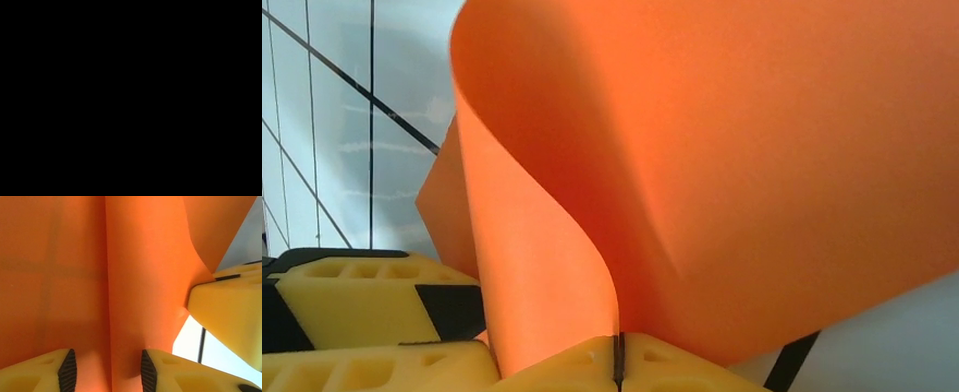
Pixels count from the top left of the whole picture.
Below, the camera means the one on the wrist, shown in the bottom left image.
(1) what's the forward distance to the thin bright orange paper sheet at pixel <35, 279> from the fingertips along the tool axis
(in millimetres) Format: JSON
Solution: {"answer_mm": 7}
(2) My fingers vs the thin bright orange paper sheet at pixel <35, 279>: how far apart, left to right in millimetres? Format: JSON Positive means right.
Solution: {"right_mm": -27}
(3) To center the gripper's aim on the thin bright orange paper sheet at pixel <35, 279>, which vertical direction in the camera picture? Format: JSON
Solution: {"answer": "up"}
